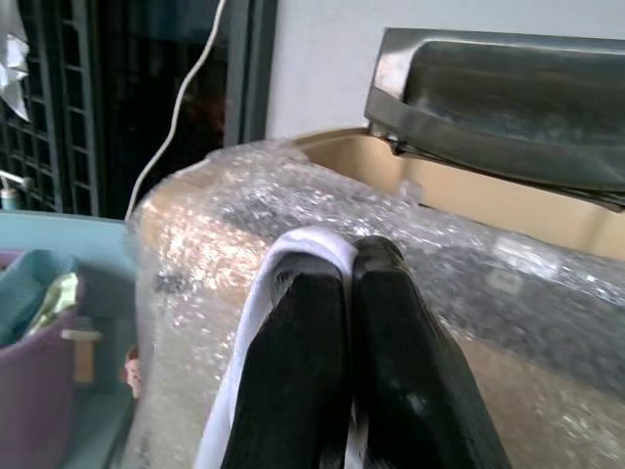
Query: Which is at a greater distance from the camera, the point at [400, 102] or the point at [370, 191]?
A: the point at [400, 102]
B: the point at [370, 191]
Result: A
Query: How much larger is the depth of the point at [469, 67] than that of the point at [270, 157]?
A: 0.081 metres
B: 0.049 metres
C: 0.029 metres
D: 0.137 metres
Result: D
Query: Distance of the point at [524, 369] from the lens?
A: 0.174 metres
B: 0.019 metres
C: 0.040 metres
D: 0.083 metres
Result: A
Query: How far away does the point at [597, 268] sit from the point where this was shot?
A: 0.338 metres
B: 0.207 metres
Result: B
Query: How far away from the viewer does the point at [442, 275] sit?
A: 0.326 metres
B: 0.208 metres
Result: B
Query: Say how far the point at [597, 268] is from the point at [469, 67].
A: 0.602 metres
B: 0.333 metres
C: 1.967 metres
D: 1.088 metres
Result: B
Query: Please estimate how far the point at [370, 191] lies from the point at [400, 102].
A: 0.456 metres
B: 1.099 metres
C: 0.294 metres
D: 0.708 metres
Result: C
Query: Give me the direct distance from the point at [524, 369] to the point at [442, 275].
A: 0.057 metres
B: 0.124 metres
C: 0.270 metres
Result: A
